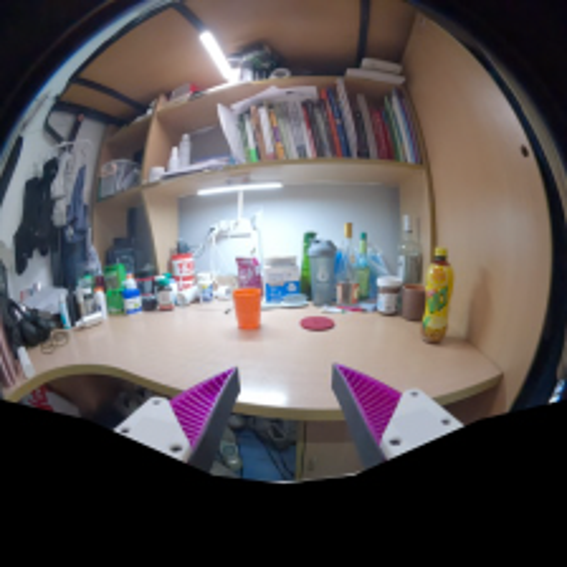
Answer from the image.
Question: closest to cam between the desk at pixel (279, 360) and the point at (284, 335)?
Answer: The desk at pixel (279, 360)

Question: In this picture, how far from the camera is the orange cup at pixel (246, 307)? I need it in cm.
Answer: Approx. 54.1 cm

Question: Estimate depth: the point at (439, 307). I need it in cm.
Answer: Approx. 38.3 cm

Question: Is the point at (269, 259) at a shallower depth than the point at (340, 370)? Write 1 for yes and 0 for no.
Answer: 0

